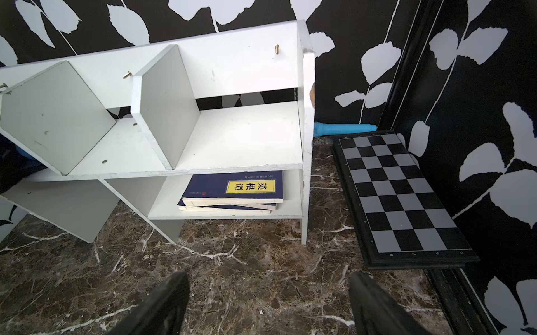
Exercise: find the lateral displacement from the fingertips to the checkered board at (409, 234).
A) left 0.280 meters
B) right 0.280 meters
B)
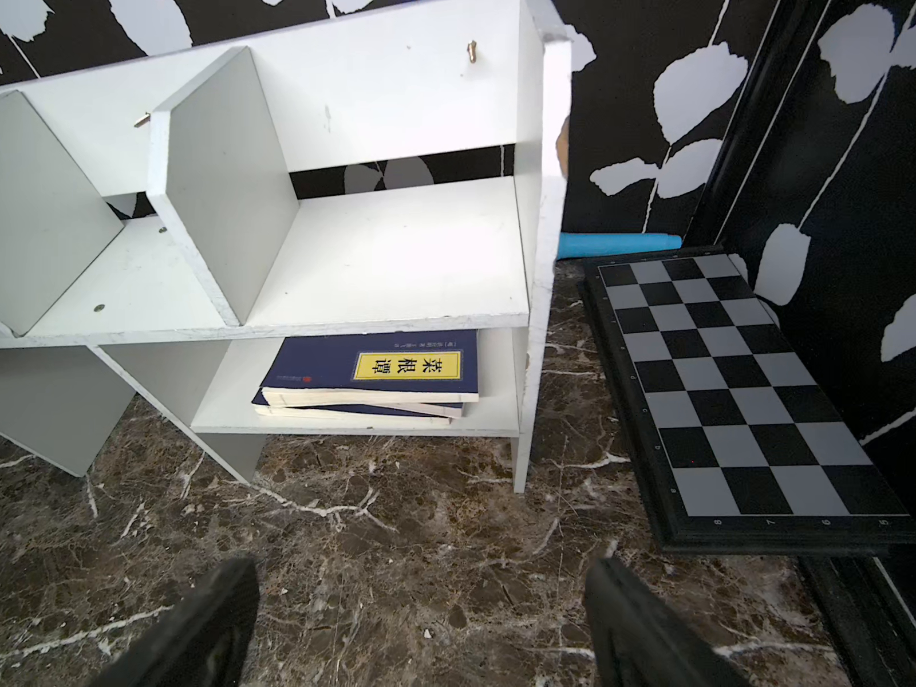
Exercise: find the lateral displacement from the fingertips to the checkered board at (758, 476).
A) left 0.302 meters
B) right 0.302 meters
B)
